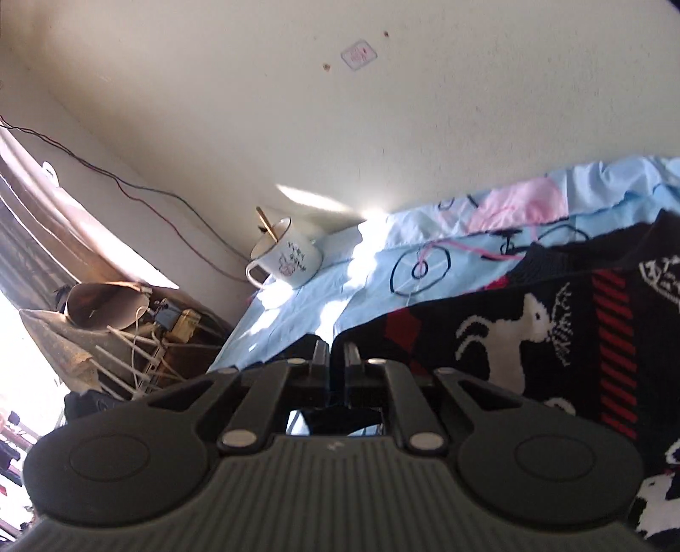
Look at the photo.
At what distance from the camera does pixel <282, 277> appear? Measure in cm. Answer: 43.8 cm.
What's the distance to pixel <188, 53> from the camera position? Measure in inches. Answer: 11.3 in or so.
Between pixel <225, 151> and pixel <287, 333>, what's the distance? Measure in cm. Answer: The distance is about 27.8 cm.
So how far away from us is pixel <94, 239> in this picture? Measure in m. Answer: 0.653 m or so.
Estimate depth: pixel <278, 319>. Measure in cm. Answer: It's 42.0 cm away.
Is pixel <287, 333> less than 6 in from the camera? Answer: no
